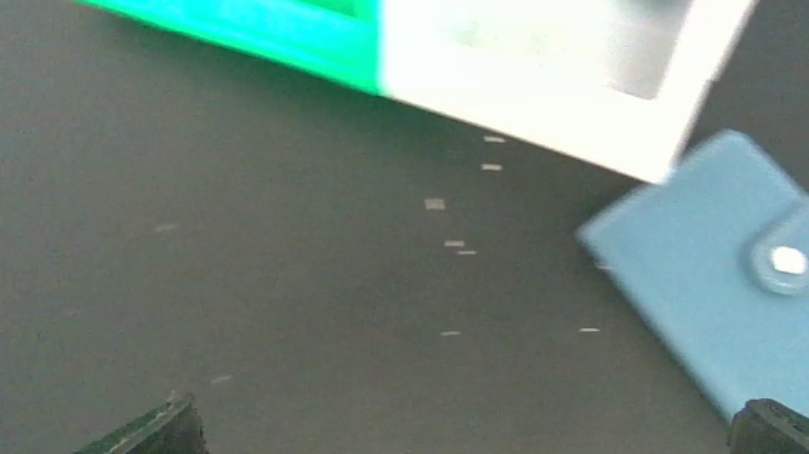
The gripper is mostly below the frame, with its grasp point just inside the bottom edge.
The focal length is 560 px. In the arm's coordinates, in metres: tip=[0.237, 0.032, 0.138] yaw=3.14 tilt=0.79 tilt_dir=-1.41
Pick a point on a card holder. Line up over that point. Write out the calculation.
Card holder: pixel (745, 269)
Where the gripper would land: (522, 429)
Error right in the picture ≈ 0.086 m
Error up in the picture ≈ 0.056 m
Picture right, in the arm's axes = (cos(yaw), sin(yaw)) = (cos(3.14), sin(3.14)) = (-1.000, 0.002)
Picture up, in the arm's axes = (-sin(yaw), cos(yaw)) = (-0.002, -1.000)
Move = error right * picture right + error up * picture up = 0.086 * (-1.000, 0.002) + 0.056 * (-0.002, -1.000) = (-0.086, -0.056) m
New position = tip + move = (0.237, 0.032) + (-0.086, -0.056) = (0.151, -0.024) m
Distance to move = sqrt((-0.086)^2 + (-0.056)^2) = 0.103 m
Already lined up (within 0.02 m)? 0.103 >= 0.02, so no
